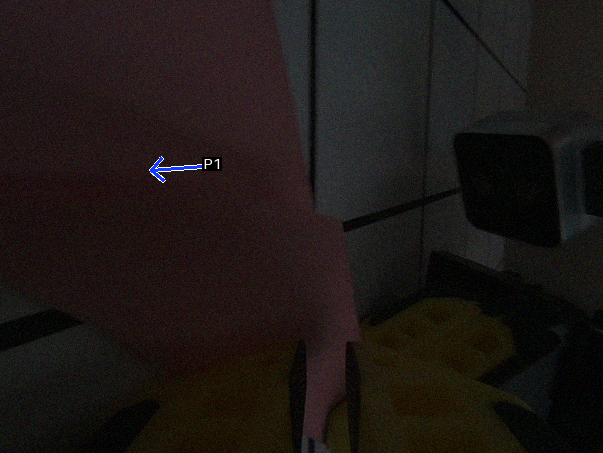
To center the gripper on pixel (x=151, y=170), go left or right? left
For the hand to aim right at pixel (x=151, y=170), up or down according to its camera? up
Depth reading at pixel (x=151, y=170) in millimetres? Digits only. 70
